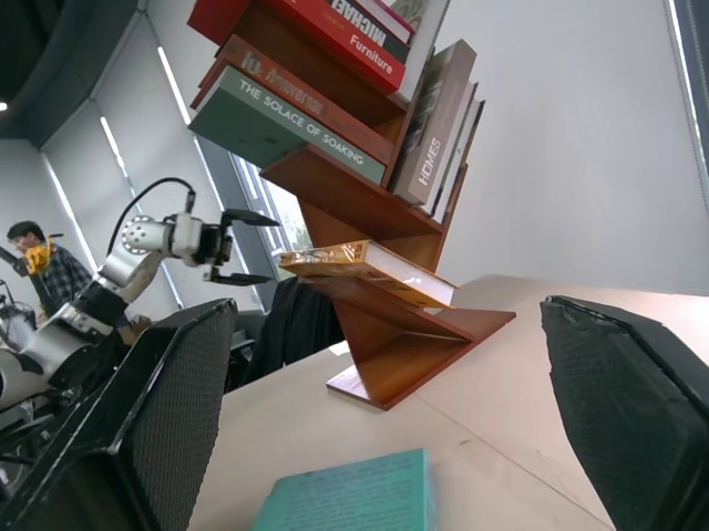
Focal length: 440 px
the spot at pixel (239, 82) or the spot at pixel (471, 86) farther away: spot at pixel (471, 86)
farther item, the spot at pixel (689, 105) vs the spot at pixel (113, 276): spot at pixel (689, 105)
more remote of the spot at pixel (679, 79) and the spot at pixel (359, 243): spot at pixel (679, 79)
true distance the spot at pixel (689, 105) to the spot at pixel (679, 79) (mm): 55
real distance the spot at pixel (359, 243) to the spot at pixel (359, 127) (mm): 163
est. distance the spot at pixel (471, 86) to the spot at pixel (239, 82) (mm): 336
